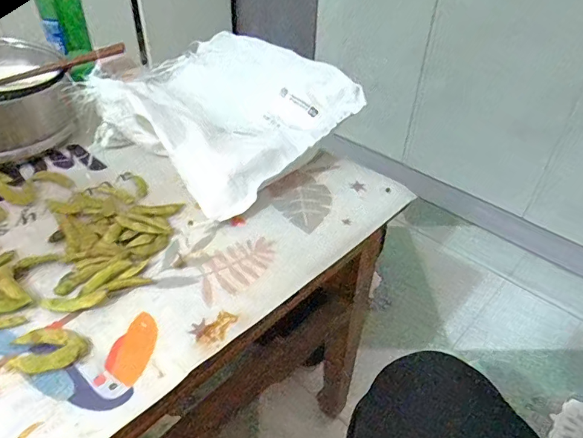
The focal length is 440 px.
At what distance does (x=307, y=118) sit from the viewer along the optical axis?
2.002 ft

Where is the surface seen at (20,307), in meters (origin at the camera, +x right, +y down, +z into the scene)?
(-0.231, 0.075, 0.377)

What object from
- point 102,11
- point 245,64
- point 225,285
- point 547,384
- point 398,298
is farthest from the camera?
point 102,11

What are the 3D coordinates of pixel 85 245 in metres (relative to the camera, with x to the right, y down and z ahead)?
(-0.203, 0.026, 0.435)

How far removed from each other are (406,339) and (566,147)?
0.505m

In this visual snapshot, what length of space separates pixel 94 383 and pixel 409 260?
3.232 ft

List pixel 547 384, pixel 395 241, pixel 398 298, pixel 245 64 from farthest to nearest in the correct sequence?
1. pixel 395 241
2. pixel 398 298
3. pixel 547 384
4. pixel 245 64

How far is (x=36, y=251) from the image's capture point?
43.2 centimetres

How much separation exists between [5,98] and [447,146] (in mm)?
977

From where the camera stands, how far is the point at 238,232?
469mm

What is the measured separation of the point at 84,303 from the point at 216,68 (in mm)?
420

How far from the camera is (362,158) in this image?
1.594 metres

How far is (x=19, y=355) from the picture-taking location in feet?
1.125

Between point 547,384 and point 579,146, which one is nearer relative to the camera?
point 579,146

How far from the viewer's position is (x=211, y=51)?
2.339 feet

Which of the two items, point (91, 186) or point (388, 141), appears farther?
point (388, 141)

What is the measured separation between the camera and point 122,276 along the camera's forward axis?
407 millimetres

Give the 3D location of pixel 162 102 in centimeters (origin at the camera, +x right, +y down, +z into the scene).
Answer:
(-16.2, -14.6, 55.5)

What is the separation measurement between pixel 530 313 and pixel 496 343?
17.1 cm

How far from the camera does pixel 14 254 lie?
1.399 feet

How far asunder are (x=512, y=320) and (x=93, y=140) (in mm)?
980

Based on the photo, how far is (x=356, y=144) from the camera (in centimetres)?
154.8
